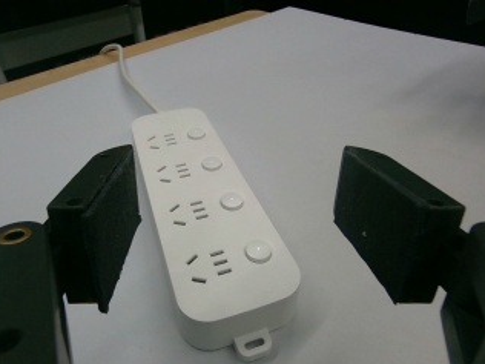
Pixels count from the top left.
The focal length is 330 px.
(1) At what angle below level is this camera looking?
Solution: 41 degrees
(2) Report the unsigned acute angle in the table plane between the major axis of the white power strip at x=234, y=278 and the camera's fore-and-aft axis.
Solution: 23 degrees
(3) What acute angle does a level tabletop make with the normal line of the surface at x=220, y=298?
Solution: 89 degrees
